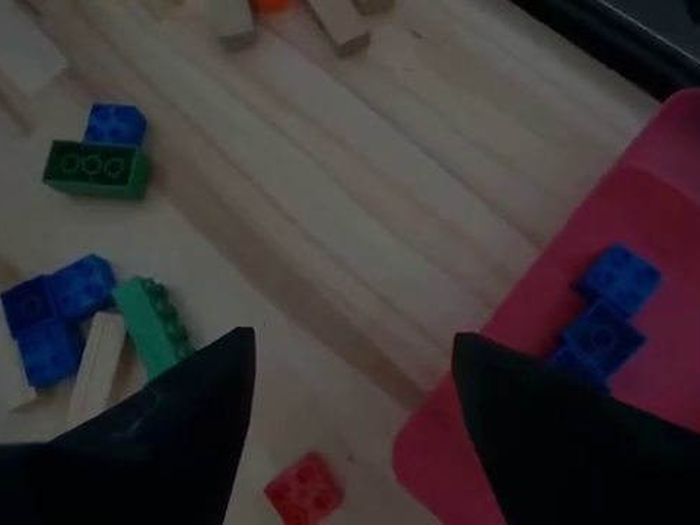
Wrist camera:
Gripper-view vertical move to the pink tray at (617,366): down
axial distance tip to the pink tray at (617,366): 12 cm
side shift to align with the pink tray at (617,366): right: 15 cm
